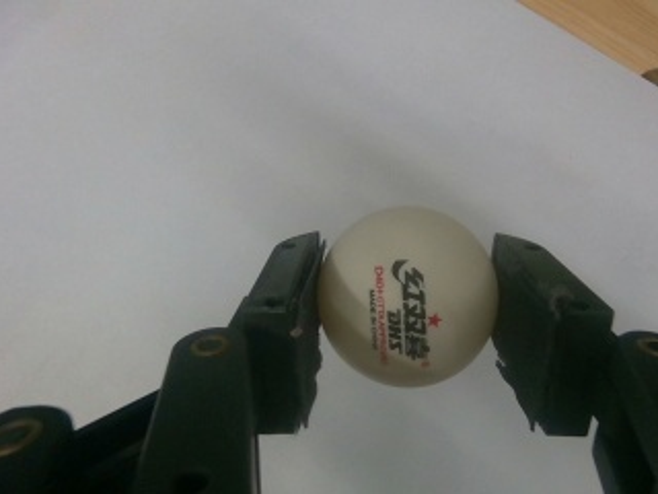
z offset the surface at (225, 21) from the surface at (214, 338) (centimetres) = 18
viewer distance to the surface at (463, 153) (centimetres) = 23
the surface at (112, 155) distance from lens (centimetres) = 23
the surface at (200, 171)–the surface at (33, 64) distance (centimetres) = 11
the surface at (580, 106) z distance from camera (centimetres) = 23
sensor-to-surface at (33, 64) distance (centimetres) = 25
